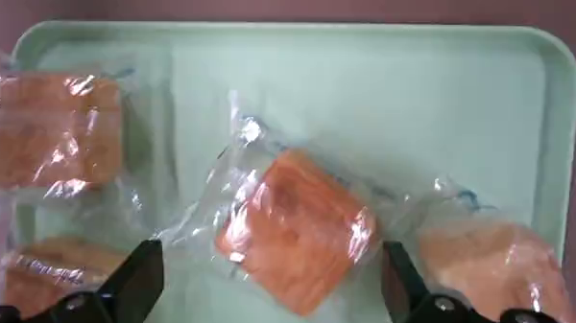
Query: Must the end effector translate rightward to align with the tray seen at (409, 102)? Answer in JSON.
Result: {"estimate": true}
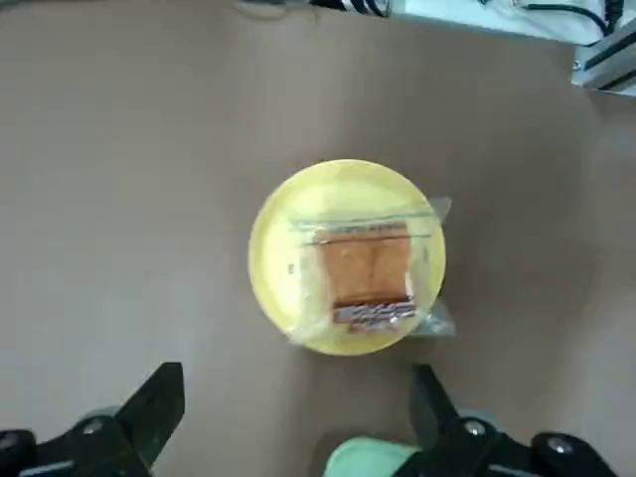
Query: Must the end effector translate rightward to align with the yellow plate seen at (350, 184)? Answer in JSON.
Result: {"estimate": true}
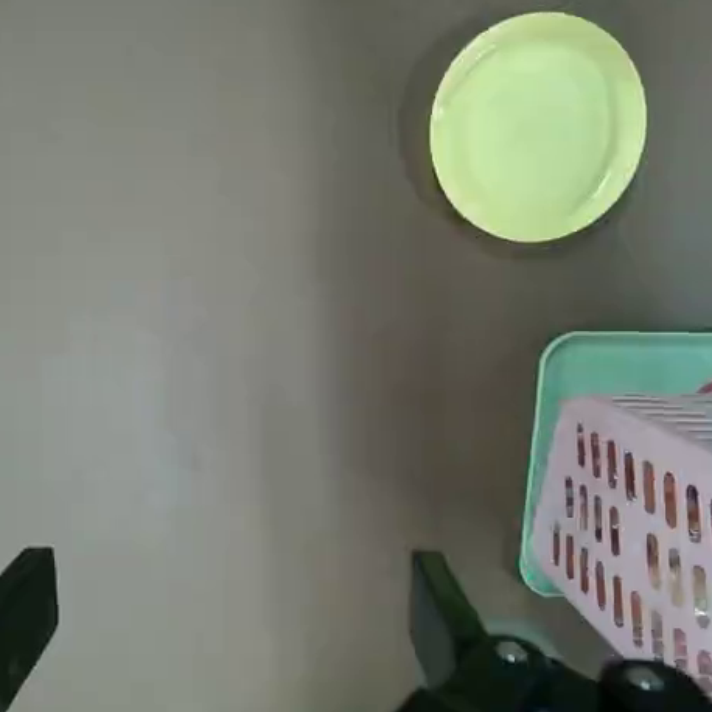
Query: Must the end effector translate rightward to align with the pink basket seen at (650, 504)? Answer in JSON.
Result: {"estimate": true}
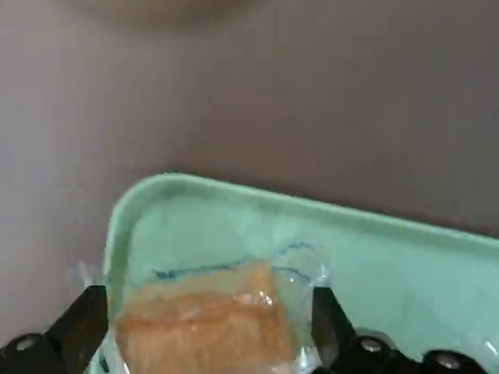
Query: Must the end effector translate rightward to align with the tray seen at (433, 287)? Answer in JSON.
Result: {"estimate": true}
